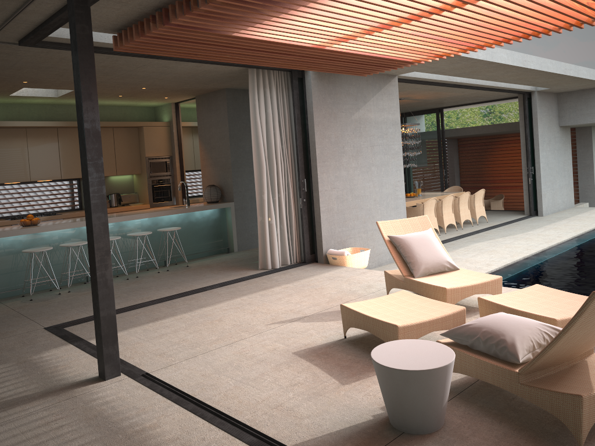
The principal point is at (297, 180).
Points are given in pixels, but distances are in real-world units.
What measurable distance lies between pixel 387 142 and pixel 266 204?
2.65 meters

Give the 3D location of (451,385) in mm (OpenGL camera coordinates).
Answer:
(1014, -1355, -3376)

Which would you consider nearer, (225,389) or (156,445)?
(156,445)

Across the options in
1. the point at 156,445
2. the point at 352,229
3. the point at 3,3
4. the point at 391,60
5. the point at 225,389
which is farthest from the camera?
the point at 352,229

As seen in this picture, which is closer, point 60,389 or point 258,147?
point 60,389

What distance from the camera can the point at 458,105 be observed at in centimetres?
1570

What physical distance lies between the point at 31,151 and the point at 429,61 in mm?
6907

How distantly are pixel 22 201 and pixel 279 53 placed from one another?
6331 mm

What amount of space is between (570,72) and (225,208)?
25.5 ft

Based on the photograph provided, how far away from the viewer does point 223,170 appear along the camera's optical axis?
942 centimetres

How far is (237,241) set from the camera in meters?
9.30

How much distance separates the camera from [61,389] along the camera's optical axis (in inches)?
147

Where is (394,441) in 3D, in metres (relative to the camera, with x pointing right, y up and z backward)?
(0.52, -1.41, -2.76)

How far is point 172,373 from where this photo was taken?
393 centimetres

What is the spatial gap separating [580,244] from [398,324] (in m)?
7.14

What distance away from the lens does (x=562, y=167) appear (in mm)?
14371

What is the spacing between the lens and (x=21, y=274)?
699 centimetres

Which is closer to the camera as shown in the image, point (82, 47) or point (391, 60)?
point (82, 47)

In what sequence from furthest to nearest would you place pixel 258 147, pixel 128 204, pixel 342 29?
pixel 128 204
pixel 258 147
pixel 342 29

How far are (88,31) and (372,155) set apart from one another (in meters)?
5.59

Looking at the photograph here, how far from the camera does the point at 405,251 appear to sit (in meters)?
5.41

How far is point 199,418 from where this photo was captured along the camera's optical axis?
10.3 ft

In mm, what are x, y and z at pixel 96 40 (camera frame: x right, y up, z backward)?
(-2126, 1479, -5438)
